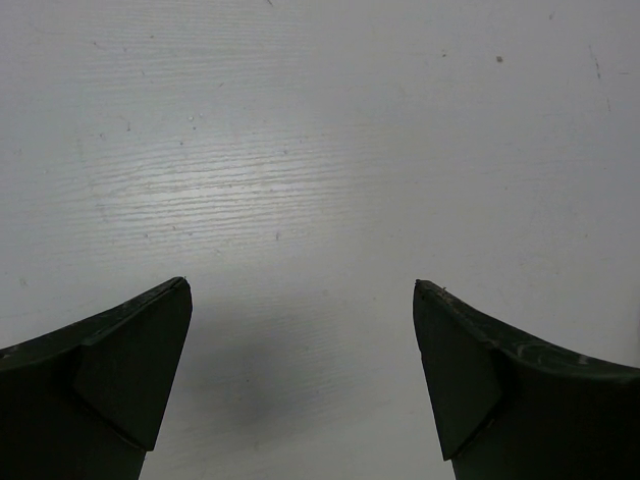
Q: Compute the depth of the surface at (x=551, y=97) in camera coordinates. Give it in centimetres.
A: The surface at (x=551, y=97) lies at roughly 36.6 cm from the camera.
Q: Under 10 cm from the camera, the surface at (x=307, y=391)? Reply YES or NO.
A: NO.
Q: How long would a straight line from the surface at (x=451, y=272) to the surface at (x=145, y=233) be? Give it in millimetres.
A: The straight-line distance between the surface at (x=451, y=272) and the surface at (x=145, y=233) is 239 mm.
